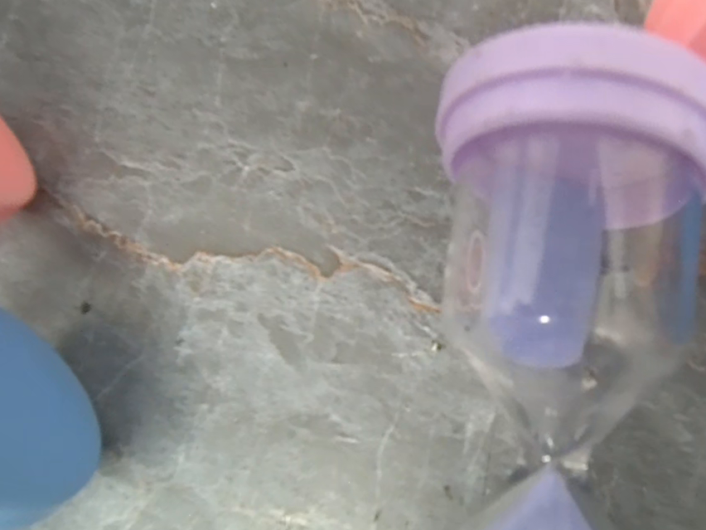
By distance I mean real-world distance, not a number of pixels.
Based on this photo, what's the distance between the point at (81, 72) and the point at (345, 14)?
roughly 0.057 m
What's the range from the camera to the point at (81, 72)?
roughly 0.143 m
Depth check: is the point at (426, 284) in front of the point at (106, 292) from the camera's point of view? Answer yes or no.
yes
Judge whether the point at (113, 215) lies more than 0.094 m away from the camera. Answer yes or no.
yes
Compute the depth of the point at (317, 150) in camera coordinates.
roughly 0.121 m
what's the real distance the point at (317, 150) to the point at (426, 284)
roughly 0.034 m
